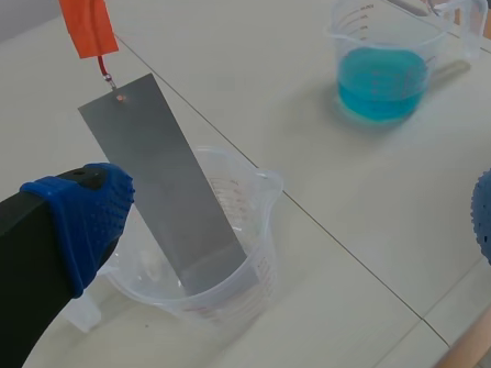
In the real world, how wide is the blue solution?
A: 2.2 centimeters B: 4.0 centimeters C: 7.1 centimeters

C

